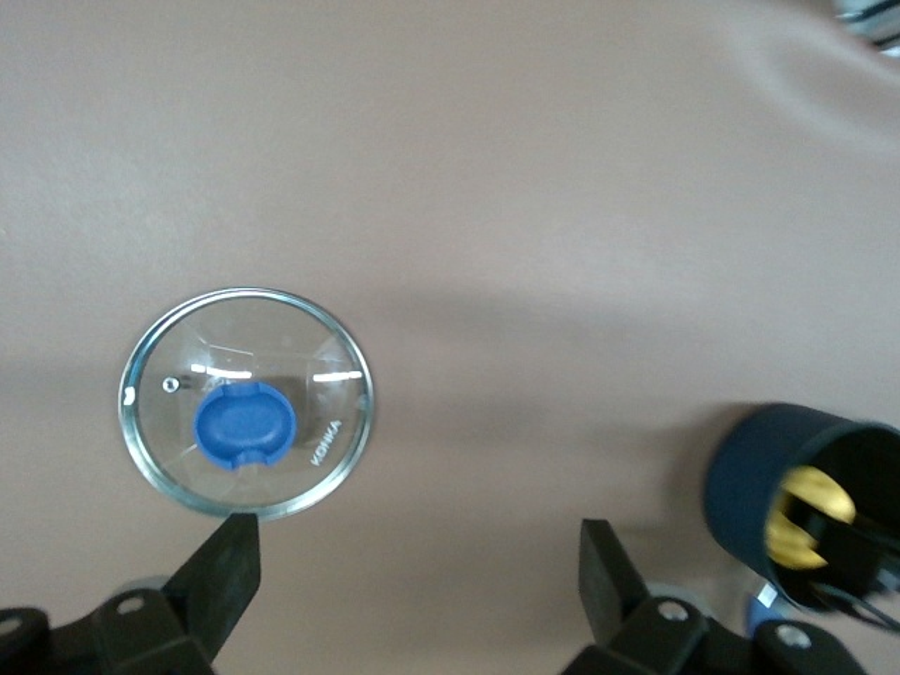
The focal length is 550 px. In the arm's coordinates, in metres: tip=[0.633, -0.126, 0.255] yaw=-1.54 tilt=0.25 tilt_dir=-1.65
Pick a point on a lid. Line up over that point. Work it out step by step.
Lid: pixel (245, 393)
Going straight down, the gripper lands at: (356, 388)
Error right in the picture ≈ -0.075 m
Error up in the picture ≈ 0.012 m
Picture right, in the arm's axes = (cos(yaw), sin(yaw)) = (cos(-1.54), sin(-1.54)) = (0.031, -1.000)
Picture up, in the arm's axes = (-sin(yaw), cos(yaw)) = (1.000, 0.031)
Move = error right × picture right + error up × picture up = -0.075 × (0.031, -1.000) + 0.012 × (1.000, 0.031) = (0.010, 0.075) m
New position = tip + move = (0.633, -0.126) + (0.010, 0.075) = (0.643, -0.051) m
Distance to move = √(0.010² + 0.075²) = 0.076 m
Lined up before moving (within 0.02 m)? 0.076 ≥ 0.02, so no
